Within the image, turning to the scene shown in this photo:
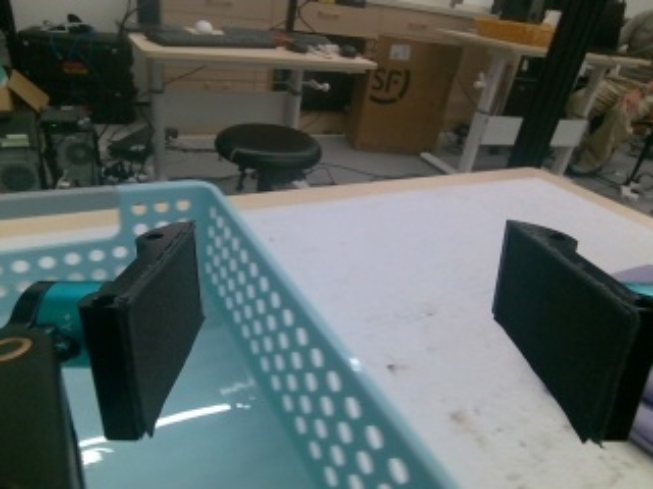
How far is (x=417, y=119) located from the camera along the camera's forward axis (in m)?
2.70

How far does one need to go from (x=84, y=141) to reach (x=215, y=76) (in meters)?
0.94

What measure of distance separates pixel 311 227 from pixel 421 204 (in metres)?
0.17

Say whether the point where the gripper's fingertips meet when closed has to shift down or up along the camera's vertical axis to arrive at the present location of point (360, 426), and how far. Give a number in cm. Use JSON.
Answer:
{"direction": "down", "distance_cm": 6.9}

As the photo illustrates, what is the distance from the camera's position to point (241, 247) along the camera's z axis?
0.27 metres

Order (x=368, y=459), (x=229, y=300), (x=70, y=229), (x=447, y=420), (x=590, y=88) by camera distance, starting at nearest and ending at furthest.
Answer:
(x=368, y=459)
(x=447, y=420)
(x=229, y=300)
(x=70, y=229)
(x=590, y=88)

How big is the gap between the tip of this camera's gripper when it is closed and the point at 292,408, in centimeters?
14.9

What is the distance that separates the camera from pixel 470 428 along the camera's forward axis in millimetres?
269

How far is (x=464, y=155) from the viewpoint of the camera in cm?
243.9

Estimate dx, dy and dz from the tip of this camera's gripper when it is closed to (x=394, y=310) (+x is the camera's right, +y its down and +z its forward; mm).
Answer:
(49, 46, 246)

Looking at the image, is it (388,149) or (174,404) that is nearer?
(174,404)

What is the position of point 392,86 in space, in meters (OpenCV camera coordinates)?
(0.382, -0.915, 2.575)

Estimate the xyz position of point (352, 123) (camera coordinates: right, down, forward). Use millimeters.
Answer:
(158, -759, 2777)

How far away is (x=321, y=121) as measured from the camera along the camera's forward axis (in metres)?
2.82

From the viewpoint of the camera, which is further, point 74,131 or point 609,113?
point 609,113

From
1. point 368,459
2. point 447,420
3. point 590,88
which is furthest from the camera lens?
point 590,88

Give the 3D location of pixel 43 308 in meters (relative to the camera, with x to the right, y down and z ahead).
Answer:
(-0.049, 0.011, 0.075)

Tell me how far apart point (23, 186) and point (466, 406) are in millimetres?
1408

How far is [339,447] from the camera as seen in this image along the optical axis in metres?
0.20

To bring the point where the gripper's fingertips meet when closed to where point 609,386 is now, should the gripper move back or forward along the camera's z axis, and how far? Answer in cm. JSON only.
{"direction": "back", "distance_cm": 4.2}

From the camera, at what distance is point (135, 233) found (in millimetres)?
304

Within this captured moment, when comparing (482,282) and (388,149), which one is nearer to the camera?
(482,282)

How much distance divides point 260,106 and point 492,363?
178.8 centimetres

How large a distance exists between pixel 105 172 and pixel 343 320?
1.84m

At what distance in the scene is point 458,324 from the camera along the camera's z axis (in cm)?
35.5

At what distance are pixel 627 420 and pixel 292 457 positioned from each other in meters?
0.19

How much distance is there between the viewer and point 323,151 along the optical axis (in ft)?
8.57
